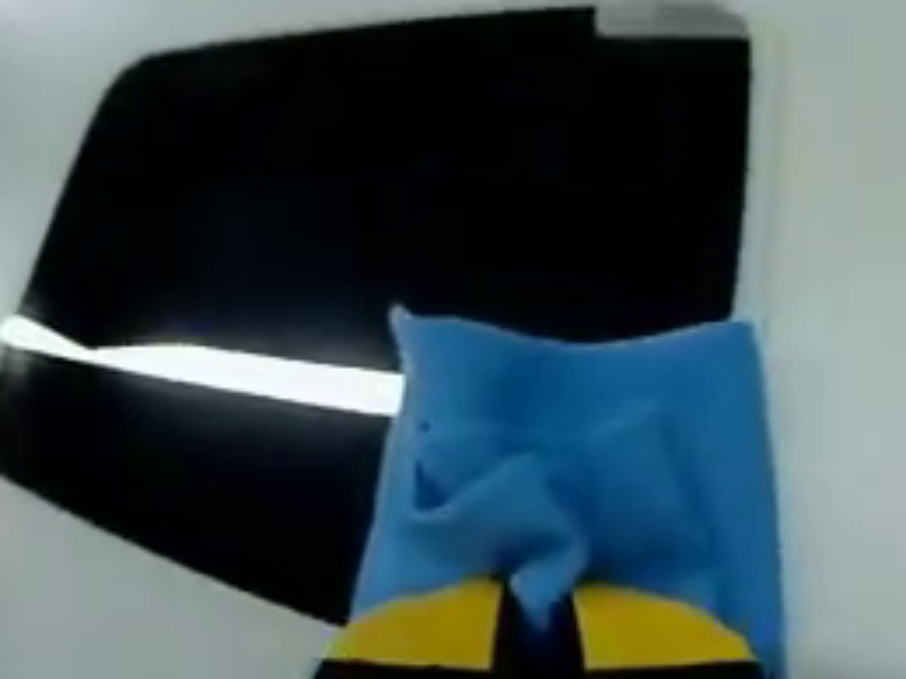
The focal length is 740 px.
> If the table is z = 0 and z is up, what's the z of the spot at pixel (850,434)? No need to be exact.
0 cm
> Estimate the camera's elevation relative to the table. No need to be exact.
14 cm
